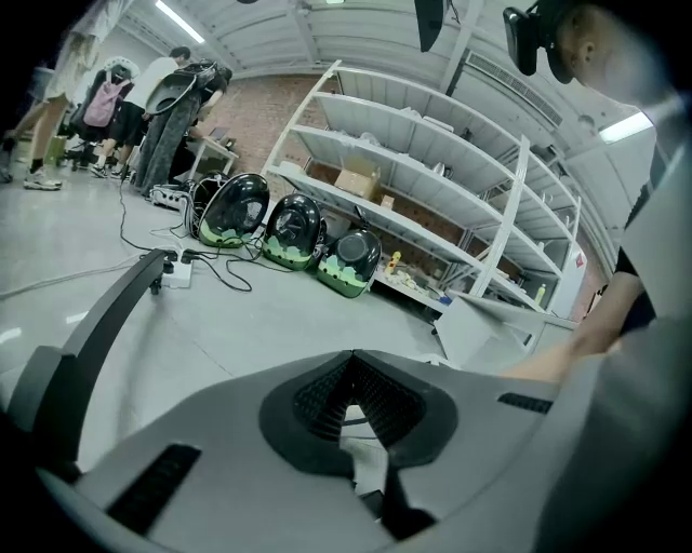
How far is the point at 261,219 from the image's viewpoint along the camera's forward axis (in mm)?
771

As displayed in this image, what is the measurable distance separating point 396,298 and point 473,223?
108.1cm

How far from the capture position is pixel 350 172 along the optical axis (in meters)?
1.074

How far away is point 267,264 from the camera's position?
83.0 cm

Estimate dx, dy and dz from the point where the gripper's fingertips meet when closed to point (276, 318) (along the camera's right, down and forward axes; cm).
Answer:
(-23.6, 8.6, 34.4)

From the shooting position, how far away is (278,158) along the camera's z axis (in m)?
1.769

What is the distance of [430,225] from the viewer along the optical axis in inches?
66.41

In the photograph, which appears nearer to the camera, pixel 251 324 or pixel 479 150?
pixel 251 324

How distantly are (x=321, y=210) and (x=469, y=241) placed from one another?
1.606m

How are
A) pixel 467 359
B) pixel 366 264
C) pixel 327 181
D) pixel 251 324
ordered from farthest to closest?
pixel 327 181 > pixel 366 264 > pixel 467 359 > pixel 251 324

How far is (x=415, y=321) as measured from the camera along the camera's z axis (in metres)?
1.113

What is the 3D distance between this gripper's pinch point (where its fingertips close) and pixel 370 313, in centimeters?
78.8

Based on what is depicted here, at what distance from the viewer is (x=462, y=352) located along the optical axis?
64.7cm

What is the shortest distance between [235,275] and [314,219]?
1.573 ft

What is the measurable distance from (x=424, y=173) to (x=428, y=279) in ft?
3.702

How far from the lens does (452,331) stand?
79.3 cm

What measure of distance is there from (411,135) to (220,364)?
6.134 ft

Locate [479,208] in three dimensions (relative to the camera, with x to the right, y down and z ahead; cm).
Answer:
(99.9, -49.6, 105.1)

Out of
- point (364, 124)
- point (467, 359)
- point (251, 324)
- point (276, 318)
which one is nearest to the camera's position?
point (251, 324)

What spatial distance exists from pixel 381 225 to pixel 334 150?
82.2cm

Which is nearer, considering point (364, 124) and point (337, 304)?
point (337, 304)

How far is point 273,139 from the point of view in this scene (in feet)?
5.813

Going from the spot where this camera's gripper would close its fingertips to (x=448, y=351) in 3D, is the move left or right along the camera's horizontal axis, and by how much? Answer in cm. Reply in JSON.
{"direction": "right", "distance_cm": 49.1}

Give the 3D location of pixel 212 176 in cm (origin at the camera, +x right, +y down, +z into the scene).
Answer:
(-71.4, -48.7, 61.0)

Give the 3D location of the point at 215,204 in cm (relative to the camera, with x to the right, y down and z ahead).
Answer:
(-58.9, -29.0, 55.4)

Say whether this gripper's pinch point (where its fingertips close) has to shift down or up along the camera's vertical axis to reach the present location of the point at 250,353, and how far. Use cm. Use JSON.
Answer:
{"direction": "down", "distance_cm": 12.0}

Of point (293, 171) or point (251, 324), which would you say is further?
point (293, 171)
